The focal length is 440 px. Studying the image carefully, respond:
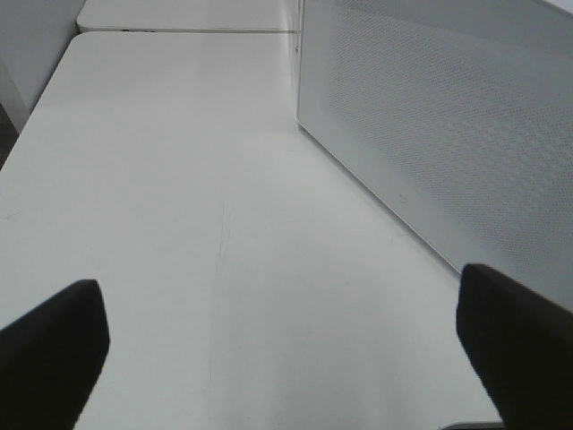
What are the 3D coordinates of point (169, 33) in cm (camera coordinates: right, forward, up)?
(-17.8, 68.6, 25.0)

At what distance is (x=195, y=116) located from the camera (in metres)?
0.560

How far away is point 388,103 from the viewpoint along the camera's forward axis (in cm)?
38.7

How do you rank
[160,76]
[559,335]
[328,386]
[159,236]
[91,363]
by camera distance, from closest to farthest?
[559,335] < [91,363] < [328,386] < [159,236] < [160,76]

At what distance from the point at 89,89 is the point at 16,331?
0.568 metres

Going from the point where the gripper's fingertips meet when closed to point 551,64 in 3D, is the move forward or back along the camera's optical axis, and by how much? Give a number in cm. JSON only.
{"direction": "forward", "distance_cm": 13.4}

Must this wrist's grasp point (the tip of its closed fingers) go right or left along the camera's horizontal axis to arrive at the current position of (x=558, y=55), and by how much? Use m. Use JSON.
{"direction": "right", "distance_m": 0.153}

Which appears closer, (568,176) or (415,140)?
(568,176)

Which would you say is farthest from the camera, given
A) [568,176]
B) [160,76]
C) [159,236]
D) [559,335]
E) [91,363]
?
[160,76]

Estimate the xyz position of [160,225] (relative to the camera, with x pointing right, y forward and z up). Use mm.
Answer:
(-126, 448, -30)

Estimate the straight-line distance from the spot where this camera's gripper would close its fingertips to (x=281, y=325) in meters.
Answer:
0.273

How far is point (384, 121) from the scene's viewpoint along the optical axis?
40.2cm

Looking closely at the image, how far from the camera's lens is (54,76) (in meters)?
0.609

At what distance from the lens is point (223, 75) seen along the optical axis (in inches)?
24.30

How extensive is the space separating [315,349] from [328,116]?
9.49 inches

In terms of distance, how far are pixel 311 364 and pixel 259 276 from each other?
0.092 meters

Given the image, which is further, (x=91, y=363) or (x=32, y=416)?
(x=91, y=363)

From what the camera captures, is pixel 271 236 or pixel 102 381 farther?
pixel 271 236

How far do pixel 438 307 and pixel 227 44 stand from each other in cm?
48.2

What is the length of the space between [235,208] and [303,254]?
9.1 centimetres

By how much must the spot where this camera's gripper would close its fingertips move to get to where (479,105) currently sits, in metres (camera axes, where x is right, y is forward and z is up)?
(0.135, 0.189, 0.095)

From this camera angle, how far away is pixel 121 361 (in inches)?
14.16

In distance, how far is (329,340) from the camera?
0.373 m

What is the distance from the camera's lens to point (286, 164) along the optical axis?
19.97 inches

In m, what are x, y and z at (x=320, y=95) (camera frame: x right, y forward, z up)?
(0.039, 0.472, 0.107)

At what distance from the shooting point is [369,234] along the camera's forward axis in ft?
1.462

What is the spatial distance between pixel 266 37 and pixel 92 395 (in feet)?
1.760
